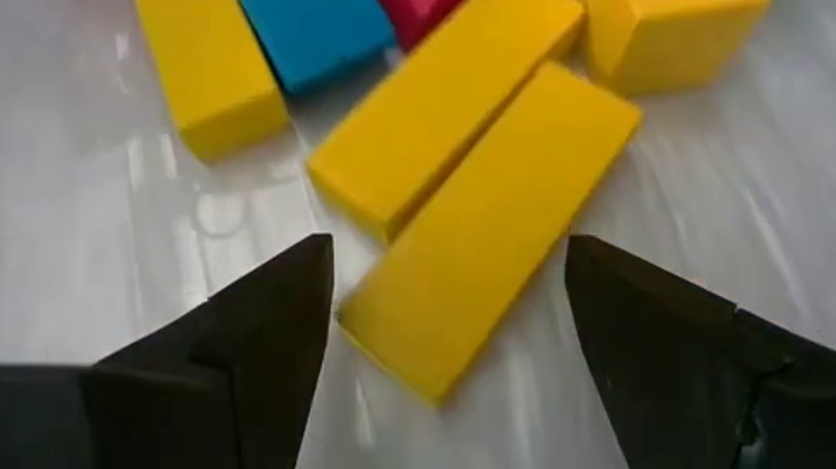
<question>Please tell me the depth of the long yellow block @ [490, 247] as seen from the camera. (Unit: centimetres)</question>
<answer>Somewhere near 11.0 cm.</answer>
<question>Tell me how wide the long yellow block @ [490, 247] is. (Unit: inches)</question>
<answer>The long yellow block @ [490, 247]: about 1.0 in.</answer>
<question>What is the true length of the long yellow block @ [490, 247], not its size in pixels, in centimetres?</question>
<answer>Somewhere around 7.6 cm.</answer>
